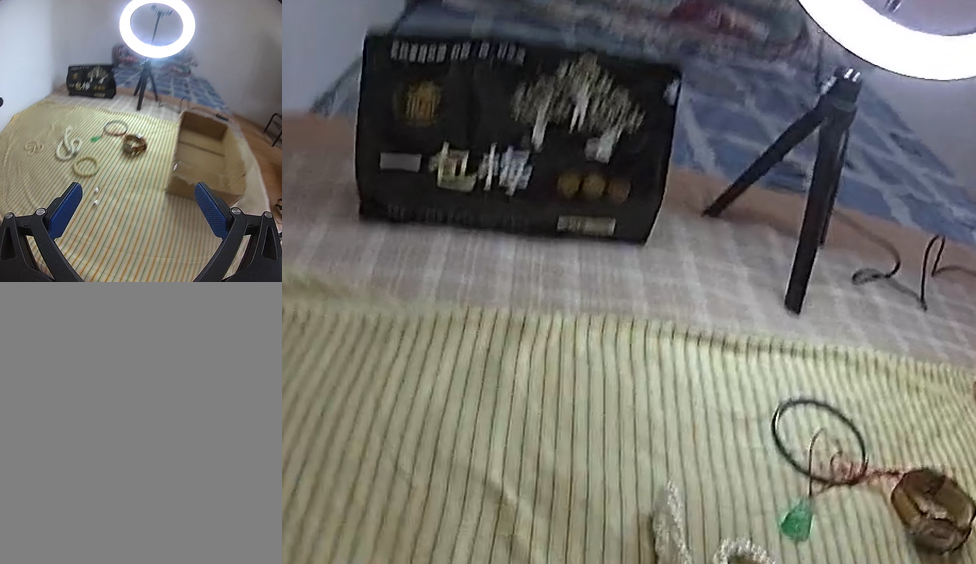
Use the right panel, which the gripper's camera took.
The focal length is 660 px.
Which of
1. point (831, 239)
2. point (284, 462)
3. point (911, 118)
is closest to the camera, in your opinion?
point (284, 462)

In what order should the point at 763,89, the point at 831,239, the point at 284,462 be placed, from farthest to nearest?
the point at 763,89
the point at 831,239
the point at 284,462

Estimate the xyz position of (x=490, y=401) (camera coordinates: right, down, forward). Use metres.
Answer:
(-0.077, 0.066, 0.356)

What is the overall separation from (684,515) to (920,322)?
0.359 metres

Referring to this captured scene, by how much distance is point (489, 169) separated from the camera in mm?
473

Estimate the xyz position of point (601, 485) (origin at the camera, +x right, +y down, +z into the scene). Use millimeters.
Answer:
(-14, 105, 330)

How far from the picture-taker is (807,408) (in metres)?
0.427

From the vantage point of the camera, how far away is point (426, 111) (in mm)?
448

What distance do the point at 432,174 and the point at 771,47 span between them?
3.125 ft

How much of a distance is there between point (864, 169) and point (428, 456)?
0.805 m

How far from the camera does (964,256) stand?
742 millimetres

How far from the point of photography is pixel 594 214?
51.0 centimetres

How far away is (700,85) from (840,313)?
60.1 cm

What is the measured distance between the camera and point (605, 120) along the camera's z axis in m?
0.486

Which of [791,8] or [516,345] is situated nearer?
[516,345]

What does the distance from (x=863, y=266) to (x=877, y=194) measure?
27.8 cm

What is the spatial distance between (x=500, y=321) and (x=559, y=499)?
0.438 feet

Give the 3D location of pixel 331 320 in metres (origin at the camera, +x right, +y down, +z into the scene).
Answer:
(-0.181, 0.019, 0.374)

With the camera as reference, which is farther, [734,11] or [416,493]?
[734,11]

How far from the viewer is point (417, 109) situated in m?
0.445

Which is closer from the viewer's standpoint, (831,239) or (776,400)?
(776,400)

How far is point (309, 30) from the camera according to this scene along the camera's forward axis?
0.630 m

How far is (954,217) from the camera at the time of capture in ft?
2.956
